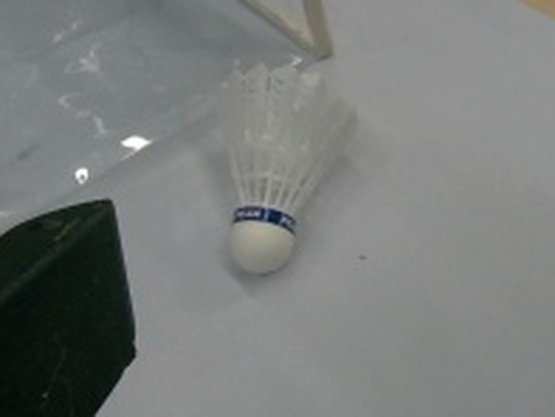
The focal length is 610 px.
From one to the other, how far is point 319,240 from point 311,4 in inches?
5.20

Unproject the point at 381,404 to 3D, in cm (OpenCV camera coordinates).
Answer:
(3.9, 7.2, 22.1)

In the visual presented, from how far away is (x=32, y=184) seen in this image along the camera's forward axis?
30.7cm

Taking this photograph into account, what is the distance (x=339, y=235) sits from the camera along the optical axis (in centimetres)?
27.0

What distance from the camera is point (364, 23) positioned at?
0.363 m

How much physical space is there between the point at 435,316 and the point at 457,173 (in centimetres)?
7.9

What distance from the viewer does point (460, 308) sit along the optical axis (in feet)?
0.790

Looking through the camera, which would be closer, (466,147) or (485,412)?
(485,412)

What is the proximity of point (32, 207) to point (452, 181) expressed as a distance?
7.53 inches

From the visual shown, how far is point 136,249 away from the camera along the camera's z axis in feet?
0.913

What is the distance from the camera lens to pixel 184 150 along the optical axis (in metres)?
0.312

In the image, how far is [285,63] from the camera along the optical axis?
1.135ft

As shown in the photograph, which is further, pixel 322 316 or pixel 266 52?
pixel 266 52

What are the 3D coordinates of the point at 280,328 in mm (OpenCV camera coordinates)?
(2, 48, 246)

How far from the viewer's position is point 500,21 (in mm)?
354

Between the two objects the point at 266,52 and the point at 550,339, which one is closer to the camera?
the point at 550,339

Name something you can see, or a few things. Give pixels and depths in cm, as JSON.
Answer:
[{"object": "shuttlecock", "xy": [271, 170], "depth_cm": 25.7}]

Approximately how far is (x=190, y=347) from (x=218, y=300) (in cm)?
2.3
